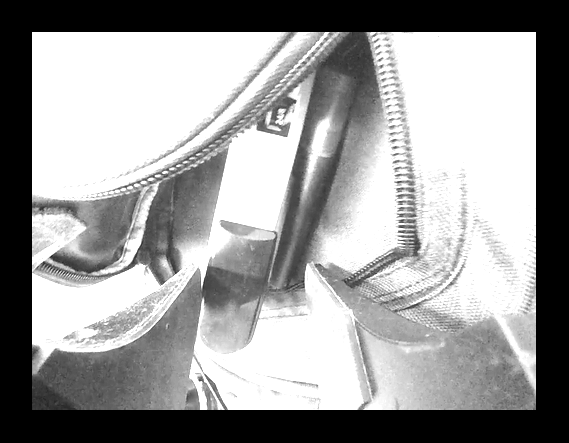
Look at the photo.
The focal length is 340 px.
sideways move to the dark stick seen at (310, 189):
Right 2.8 cm
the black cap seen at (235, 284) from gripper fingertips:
1.8 cm
